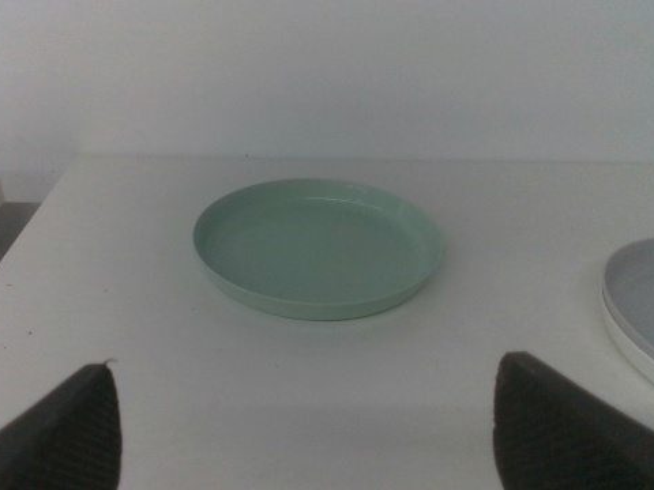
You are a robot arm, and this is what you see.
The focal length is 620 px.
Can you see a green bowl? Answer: yes
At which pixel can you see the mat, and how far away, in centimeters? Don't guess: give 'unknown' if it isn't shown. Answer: unknown
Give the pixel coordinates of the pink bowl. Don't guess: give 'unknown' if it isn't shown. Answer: unknown
